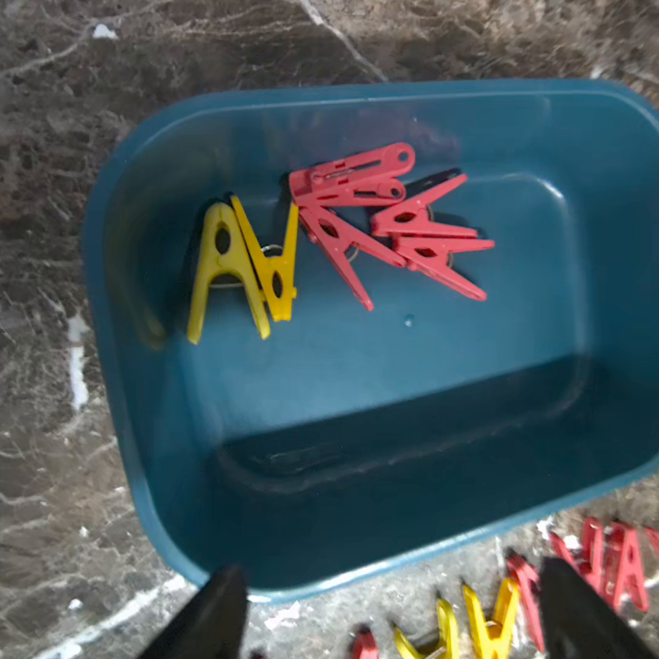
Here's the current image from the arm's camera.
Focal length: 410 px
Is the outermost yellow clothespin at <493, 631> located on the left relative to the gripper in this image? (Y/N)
N
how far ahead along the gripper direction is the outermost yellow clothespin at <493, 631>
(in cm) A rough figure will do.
8
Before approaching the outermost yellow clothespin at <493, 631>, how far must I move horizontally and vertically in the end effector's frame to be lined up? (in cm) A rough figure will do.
right: 6 / down: 16
